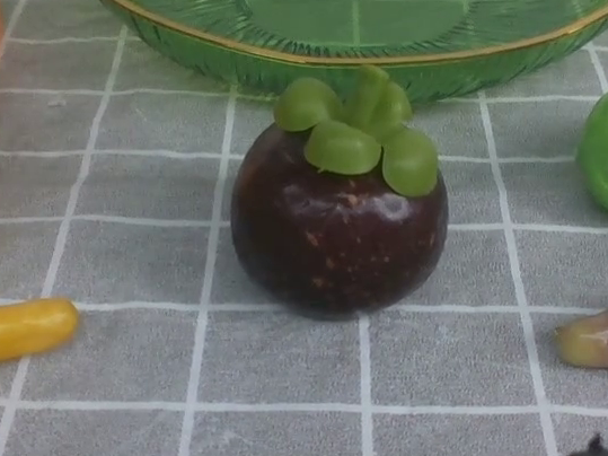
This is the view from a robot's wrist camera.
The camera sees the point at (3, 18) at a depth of 17.5 in.
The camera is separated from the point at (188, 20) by 17.3 in.
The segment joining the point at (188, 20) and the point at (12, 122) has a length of 3.7 in.
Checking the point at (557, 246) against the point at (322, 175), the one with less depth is the point at (322, 175).
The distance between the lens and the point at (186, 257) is 12.8 in.
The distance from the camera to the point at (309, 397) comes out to 11.0 in.
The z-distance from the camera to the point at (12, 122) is 15.1 in.
